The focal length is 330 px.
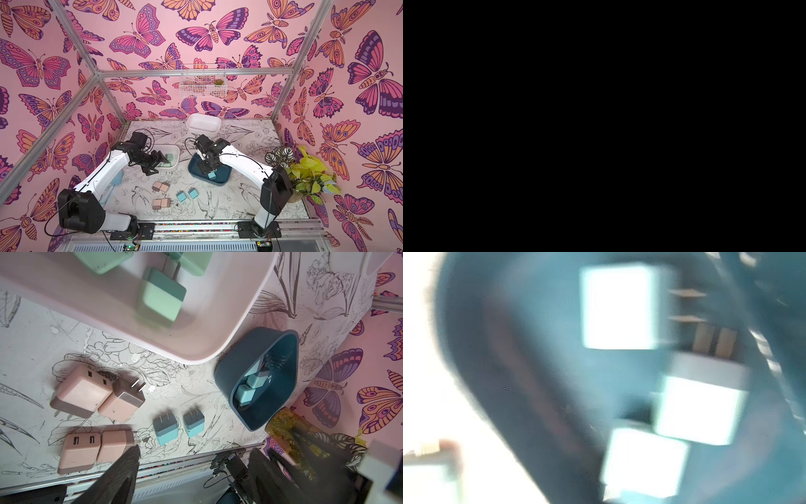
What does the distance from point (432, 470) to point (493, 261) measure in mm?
135

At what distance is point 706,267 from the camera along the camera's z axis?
0.208 m

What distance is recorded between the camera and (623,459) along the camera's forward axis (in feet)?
0.660

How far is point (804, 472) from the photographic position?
0.224m

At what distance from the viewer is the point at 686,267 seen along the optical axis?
20.8cm

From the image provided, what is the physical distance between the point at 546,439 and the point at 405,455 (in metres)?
0.107

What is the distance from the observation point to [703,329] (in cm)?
21.3

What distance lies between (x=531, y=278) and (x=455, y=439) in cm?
11.5

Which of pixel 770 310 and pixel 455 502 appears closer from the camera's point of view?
pixel 770 310

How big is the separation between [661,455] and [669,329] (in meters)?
0.070

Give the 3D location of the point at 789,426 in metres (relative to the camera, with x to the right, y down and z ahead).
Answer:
(0.121, 0.031, 0.219)

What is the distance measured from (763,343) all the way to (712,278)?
0.049 m

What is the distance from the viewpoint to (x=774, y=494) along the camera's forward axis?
0.226m

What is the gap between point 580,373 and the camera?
0.711ft

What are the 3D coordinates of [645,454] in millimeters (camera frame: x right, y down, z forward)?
(25, 44, 199)

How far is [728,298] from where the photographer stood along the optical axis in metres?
0.210

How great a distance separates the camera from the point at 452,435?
0.730ft

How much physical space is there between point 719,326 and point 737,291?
22 mm

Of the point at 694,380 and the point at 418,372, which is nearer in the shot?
the point at 694,380

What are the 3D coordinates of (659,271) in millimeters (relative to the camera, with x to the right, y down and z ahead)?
(29, -52, 183)
